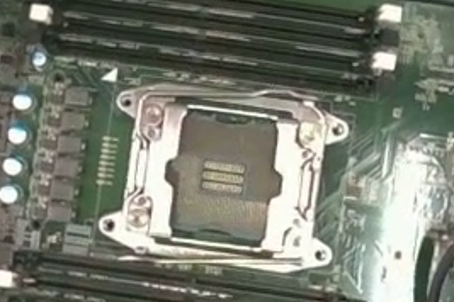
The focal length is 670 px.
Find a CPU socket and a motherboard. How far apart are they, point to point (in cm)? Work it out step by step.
CPU socket: pixel (227, 165), depth ≈ 29.8 cm
Motherboard: pixel (158, 187), depth ≈ 29.6 cm
Offset across the image ≈ 3.2 cm
Depth offset = 29.8 - 29.6 = 0.2 cm
Total distance = sqrt(offset across the image^2 + depth offset^2) = sqrt(3.2^2 + 0.2^2) = 3.2 cm
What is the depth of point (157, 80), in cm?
30.1
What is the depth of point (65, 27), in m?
0.30
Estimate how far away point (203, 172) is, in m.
0.30
